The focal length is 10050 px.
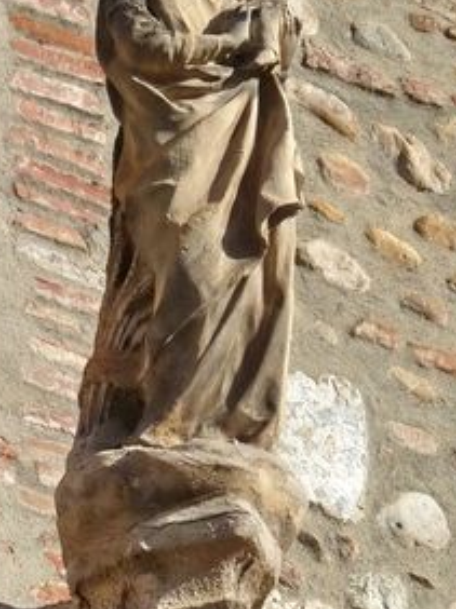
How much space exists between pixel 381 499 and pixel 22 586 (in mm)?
1574

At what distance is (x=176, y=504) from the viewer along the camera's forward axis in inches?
661

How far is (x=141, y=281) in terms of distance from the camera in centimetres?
1746

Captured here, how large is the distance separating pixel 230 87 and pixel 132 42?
212 millimetres

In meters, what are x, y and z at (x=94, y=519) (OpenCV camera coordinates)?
(-0.22, 0.36, 16.77)

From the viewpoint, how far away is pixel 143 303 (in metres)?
17.4

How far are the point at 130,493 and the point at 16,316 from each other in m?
4.02

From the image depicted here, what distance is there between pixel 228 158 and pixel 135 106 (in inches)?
7.4

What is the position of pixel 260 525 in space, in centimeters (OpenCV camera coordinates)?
(5, 37, 1680)

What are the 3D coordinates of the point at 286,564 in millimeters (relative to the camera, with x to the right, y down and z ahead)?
(122, 546, 21070)

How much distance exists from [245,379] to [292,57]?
98 cm

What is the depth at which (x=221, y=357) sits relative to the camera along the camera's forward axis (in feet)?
56.8

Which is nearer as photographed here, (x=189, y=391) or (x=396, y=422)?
(x=189, y=391)

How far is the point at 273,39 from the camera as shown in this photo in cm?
1786

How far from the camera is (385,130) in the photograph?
2241 centimetres

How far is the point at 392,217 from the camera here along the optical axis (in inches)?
876

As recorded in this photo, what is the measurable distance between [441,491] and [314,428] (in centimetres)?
44

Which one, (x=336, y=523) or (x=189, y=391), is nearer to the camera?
(x=189, y=391)

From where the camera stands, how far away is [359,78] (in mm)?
22430

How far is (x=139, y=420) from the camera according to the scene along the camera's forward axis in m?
17.2

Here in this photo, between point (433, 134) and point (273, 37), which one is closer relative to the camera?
point (273, 37)
